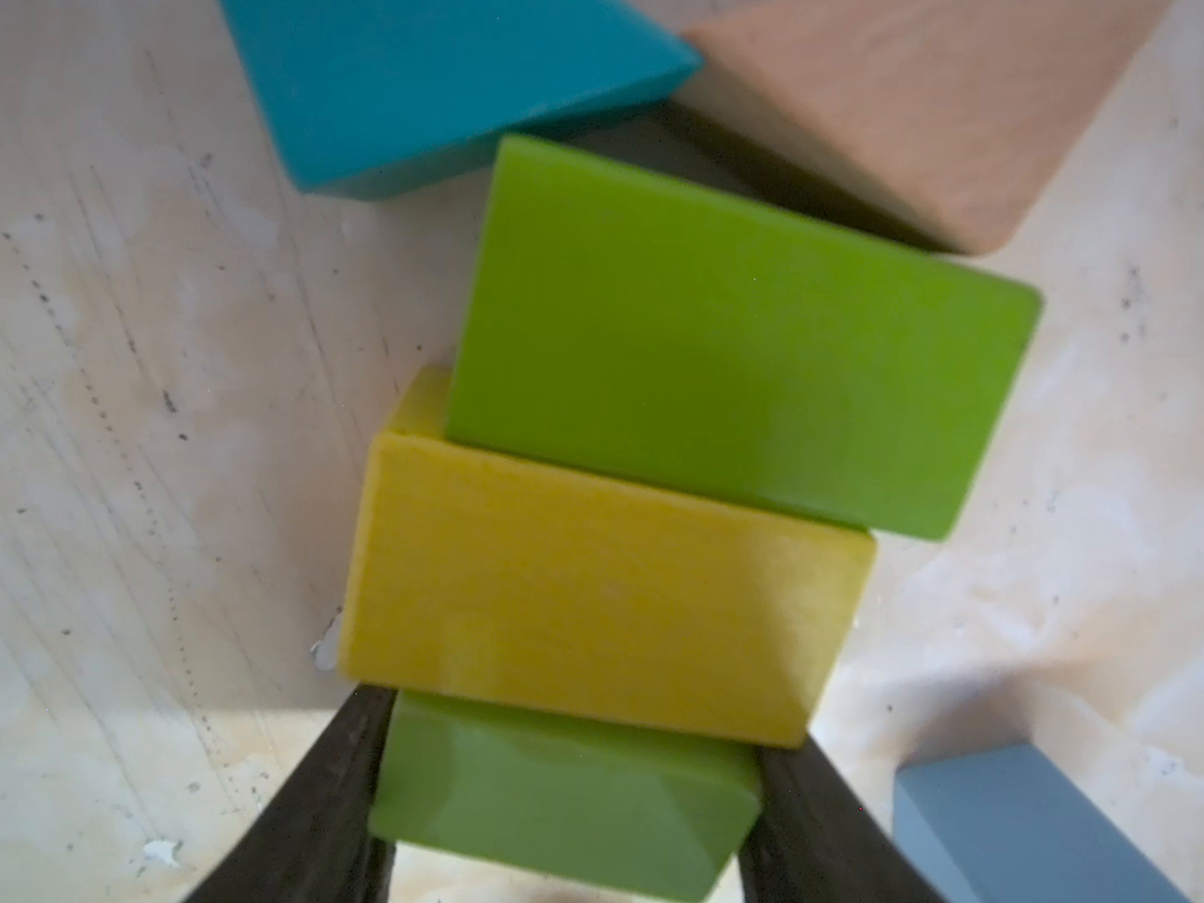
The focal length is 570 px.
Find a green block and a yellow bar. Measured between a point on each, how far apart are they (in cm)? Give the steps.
Green block: at (560, 794), depth ~ 7.1 cm
Yellow bar: at (602, 590), depth ~ 6.2 cm
Offset in the image plane ~ 2.7 cm
Depth offset = 7.1 - 6.2 = 0.9 cm
Total distance = sqrt(offset in the image plane**2 + depth offset**2) = sqrt(2.7**2 + 0.9**2) = 2.8 cm
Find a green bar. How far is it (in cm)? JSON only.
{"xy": [729, 347], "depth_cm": 5.7}
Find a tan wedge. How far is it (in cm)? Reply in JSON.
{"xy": [963, 76], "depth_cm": 5.6}
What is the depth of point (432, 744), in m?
0.068
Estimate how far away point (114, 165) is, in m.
0.075
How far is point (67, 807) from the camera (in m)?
0.100
